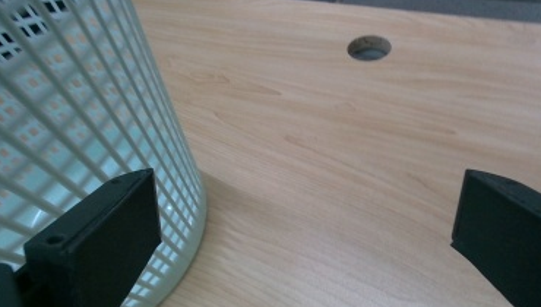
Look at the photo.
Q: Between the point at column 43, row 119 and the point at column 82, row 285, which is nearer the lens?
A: The point at column 82, row 285.
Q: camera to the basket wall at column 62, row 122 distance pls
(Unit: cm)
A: About 11.7 cm.
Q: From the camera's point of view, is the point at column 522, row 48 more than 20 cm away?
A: Yep.
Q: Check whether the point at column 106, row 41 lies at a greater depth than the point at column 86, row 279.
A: Yep.
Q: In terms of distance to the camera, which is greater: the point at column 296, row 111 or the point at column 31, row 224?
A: The point at column 296, row 111.
